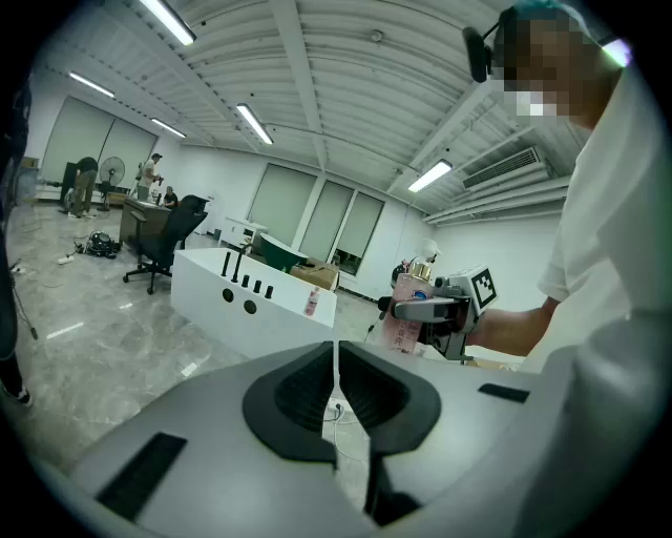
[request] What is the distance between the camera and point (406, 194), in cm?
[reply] 347.5 centimetres.
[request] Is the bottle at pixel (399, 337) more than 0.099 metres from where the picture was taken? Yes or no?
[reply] Yes.
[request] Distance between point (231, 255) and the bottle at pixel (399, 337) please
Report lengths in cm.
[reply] 201.1 centimetres.
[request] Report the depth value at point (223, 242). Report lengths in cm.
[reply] 379.3 centimetres.
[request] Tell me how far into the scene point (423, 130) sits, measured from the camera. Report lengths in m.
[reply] 1.516 metres.
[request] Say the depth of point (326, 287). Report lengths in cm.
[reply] 259.4 centimetres.
